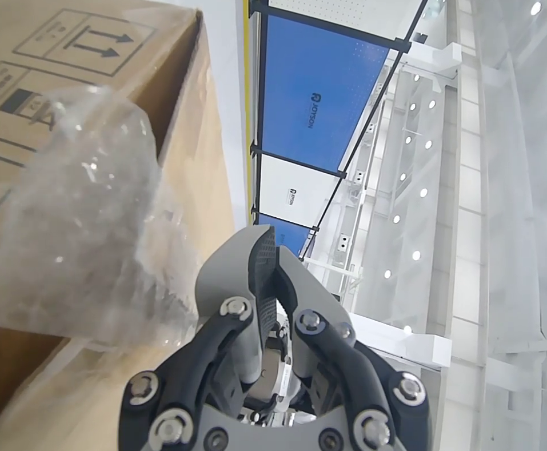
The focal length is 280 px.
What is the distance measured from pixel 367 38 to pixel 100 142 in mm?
2325

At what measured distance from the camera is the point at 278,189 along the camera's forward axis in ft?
12.142

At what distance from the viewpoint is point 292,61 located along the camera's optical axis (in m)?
2.241

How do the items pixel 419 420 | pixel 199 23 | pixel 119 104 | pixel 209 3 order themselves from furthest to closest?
pixel 209 3
pixel 199 23
pixel 119 104
pixel 419 420

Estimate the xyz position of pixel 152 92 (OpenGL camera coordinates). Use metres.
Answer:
(-0.046, 0.050, -0.105)

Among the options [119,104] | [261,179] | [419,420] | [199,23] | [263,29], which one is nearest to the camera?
[419,420]

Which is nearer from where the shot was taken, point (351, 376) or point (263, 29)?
point (351, 376)

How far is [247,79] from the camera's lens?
2.416m

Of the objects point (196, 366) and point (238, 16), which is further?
point (238, 16)

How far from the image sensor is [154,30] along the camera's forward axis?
0.111m

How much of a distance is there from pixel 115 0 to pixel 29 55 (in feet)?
0.147

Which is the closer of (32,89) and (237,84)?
(32,89)

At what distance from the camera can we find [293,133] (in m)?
2.851

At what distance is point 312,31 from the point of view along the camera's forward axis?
200.6 centimetres

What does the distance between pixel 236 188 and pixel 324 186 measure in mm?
1046

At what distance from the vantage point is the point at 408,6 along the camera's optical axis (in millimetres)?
1681

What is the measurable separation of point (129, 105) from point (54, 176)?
0.034 metres

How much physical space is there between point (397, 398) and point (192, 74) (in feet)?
0.449

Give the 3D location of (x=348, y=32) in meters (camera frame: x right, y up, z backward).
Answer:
(0.511, 1.324, -1.932)

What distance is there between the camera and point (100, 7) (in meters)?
0.116

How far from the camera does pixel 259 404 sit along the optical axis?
271 millimetres

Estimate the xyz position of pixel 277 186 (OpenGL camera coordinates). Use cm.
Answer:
(5.9, 51.4, -363.9)

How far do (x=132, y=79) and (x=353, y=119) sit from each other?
2.642 m
